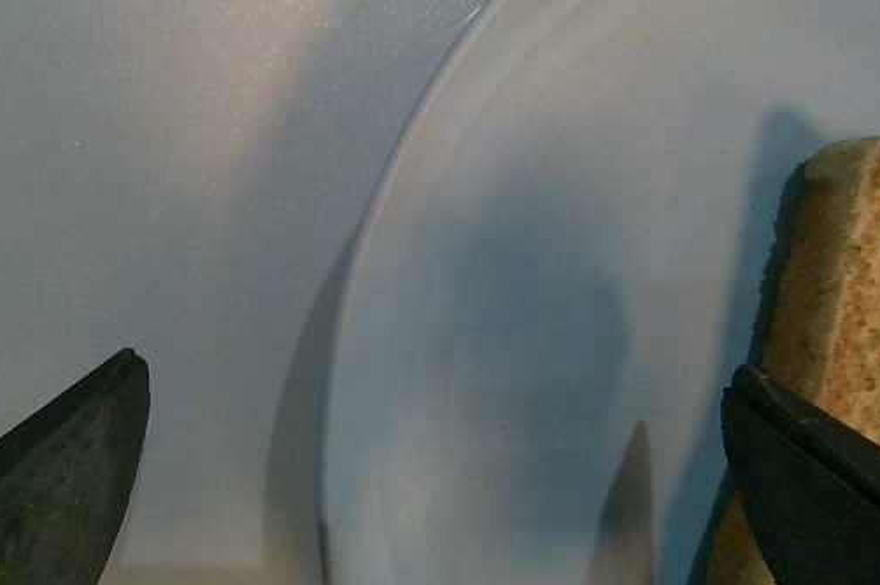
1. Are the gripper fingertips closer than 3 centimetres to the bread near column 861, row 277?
No
